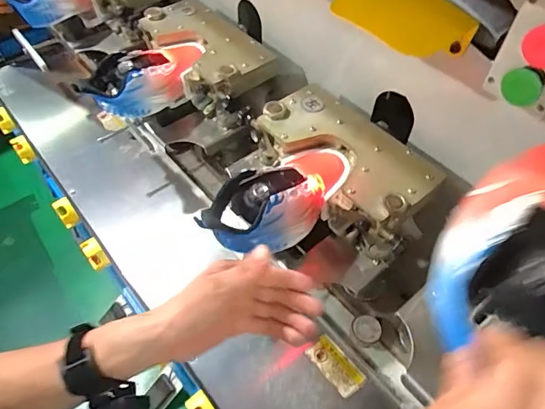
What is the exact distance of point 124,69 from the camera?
2.493ft

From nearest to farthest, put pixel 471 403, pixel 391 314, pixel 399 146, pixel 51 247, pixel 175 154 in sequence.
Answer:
1. pixel 471 403
2. pixel 399 146
3. pixel 391 314
4. pixel 175 154
5. pixel 51 247

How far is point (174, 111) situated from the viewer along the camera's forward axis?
0.875m

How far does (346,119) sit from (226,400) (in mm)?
494

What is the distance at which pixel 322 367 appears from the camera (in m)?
0.691

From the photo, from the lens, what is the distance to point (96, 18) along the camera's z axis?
1011 millimetres

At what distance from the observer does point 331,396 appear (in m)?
0.664

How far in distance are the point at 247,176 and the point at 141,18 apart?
19.30 inches

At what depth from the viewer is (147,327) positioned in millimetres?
372

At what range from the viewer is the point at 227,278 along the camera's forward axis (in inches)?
14.50

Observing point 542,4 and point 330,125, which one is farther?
point 330,125

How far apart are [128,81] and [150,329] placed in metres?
0.512

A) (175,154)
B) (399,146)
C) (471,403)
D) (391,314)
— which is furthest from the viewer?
(175,154)

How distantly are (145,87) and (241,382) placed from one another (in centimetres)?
53.0

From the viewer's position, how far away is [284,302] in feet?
1.392

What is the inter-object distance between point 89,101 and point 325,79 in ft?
2.146

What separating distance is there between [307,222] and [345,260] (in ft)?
0.338

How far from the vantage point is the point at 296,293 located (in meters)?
0.423

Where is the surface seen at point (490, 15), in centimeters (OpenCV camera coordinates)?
(27.8, -24.1, 54.5)

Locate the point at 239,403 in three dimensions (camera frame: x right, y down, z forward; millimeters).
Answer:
(-52, 321, 687)

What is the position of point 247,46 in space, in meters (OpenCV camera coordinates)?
(-0.048, -0.300, 0.809)

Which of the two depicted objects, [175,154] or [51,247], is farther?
[51,247]

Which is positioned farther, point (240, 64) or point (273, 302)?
point (240, 64)
